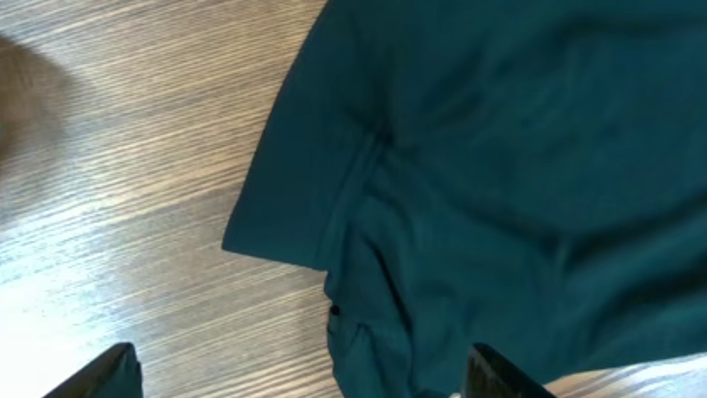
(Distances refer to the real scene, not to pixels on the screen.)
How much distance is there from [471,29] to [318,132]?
111 mm

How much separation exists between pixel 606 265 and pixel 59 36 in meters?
0.39

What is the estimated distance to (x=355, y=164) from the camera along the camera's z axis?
1.091 feet

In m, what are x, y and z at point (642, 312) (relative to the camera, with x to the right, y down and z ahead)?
(0.211, 0.083, 0.424)

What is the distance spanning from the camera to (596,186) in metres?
0.39

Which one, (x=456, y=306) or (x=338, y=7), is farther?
(x=456, y=306)

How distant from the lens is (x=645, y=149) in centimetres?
39.6

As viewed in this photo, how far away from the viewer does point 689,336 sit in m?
0.45

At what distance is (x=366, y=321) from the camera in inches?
14.14

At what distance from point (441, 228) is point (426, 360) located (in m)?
0.09

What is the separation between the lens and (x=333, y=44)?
1.012 feet

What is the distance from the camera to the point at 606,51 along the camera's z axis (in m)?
0.36

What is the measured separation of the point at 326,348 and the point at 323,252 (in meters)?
0.07

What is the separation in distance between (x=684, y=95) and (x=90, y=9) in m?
0.39

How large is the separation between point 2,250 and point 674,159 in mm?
441

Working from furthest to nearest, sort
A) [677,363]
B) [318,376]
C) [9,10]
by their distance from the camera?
[677,363], [318,376], [9,10]

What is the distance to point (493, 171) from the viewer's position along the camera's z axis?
14.32 inches

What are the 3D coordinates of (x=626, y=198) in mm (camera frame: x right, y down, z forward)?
(192, -1, 403)

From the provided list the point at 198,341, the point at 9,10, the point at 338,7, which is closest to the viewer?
the point at 9,10

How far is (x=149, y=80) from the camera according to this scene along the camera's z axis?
285 millimetres

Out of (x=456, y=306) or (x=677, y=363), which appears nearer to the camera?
(x=456, y=306)

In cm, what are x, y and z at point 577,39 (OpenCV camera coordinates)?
(14.2, -10.2, 35.6)
